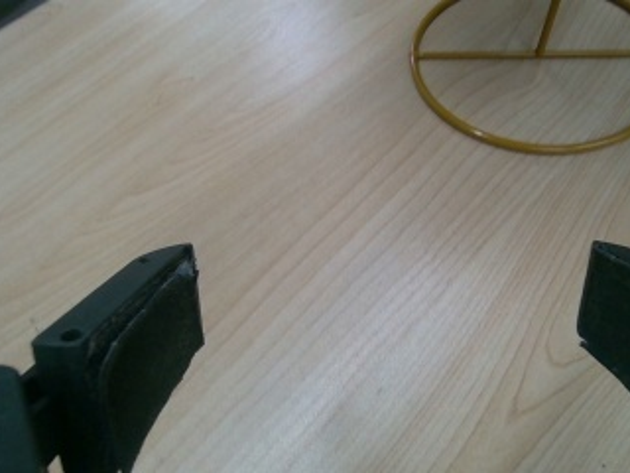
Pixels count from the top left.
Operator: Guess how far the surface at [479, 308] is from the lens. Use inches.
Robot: 7.7 inches
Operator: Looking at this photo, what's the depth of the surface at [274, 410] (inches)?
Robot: 7.6 inches
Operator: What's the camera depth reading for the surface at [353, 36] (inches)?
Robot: 11.8 inches
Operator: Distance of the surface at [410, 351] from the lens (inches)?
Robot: 7.6 inches
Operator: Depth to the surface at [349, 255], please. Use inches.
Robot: 8.7 inches
